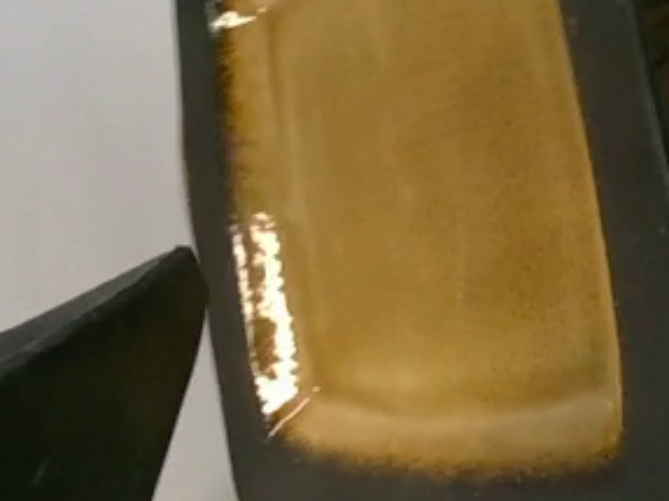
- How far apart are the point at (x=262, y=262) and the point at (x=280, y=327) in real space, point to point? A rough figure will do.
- 0.02 meters or so.
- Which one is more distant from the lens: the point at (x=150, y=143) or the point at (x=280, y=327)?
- The point at (x=150, y=143), I'd say.
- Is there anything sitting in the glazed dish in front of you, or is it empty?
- The part of the dish I can see is empty.
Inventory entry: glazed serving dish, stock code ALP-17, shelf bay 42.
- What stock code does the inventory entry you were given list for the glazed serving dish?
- The stock code listed is ALP-17.
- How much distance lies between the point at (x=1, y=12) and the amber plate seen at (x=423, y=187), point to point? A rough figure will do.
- Around 0.18 meters, point to point.
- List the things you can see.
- A brown-and-black glazed dish, a dark gripper finger, a pale surface
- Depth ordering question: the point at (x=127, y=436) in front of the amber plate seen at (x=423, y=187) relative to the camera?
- yes
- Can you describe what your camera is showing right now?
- A shiny rectangular dish with a golden-brown center and a dark rim lies on a pale surface, with a dark gripper finger pointing in from the left.
